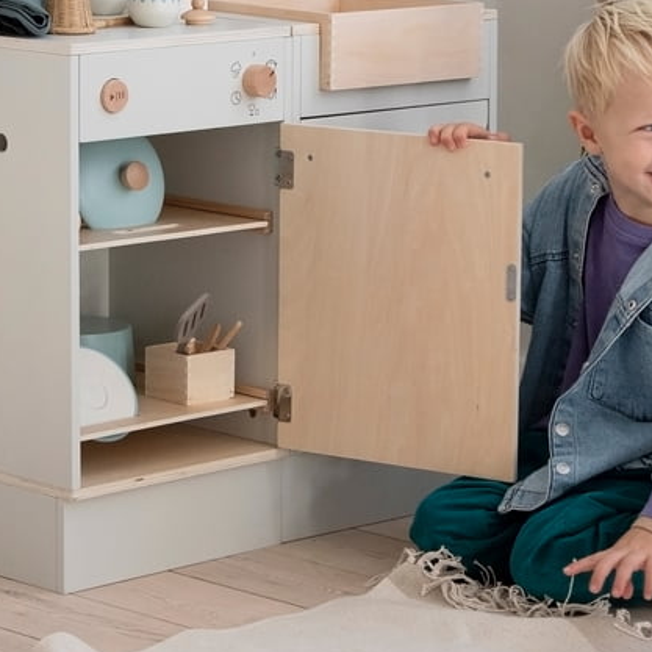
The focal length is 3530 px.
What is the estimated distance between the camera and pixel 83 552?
4.23 metres

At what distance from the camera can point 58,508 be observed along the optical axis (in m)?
4.18

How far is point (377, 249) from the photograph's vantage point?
4295 millimetres

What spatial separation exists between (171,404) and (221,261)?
9.4 inches

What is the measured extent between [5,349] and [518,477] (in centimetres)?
65

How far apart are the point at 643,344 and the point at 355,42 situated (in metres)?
0.59

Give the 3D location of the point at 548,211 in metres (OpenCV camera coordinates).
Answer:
(0.28, -0.14, 4.42)

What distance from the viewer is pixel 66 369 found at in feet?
13.4

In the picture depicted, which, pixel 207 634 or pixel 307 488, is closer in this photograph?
pixel 207 634

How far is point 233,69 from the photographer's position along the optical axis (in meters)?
4.25

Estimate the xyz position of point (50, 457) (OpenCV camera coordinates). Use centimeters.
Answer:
(-32, 16, 417)

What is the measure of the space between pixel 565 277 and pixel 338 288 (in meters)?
0.29

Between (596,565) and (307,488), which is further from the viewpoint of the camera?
(307,488)

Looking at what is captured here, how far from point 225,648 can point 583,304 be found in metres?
0.79

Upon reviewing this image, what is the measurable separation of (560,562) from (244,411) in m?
0.76

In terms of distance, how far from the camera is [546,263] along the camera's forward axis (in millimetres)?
4421

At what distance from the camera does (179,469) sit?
14.3ft

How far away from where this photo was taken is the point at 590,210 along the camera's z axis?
432 cm

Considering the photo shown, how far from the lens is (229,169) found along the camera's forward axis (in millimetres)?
4582

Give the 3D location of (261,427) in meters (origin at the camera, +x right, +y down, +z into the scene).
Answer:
(-0.08, 0.13, 4.61)
